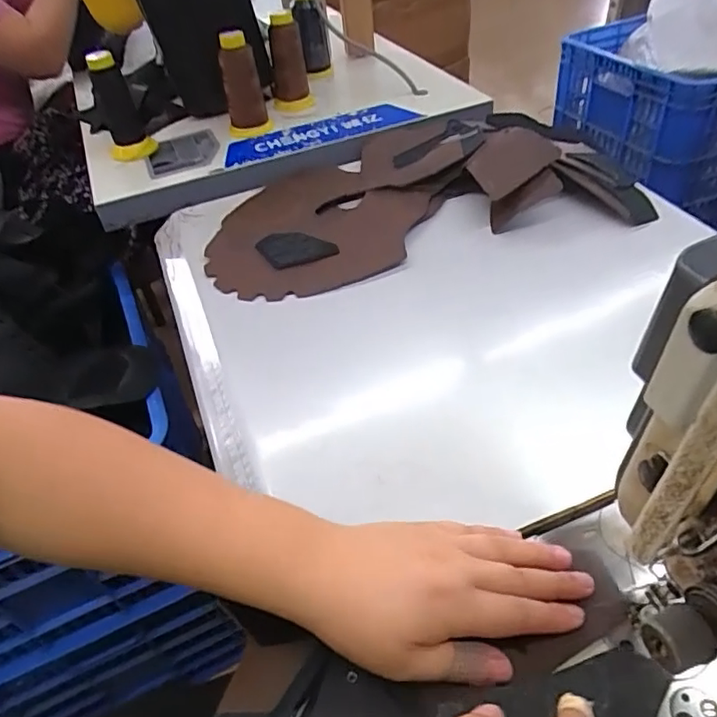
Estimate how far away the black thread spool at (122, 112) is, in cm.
70.8
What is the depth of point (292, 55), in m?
0.762
